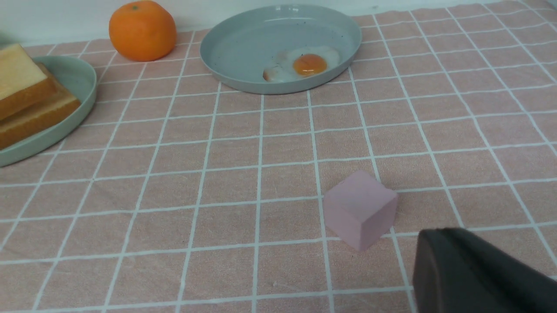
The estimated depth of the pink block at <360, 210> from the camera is 9.1 in.
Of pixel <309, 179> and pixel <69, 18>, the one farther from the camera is pixel <69, 18>.
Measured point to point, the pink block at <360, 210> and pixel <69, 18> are 20.0 in apart.
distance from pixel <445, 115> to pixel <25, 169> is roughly 15.2 in
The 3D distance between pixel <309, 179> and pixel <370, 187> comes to 3.3 in.
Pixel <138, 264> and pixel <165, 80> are 9.7 in apart.
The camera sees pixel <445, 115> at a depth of 14.1 in.
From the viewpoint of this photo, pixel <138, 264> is 10.8 in away.
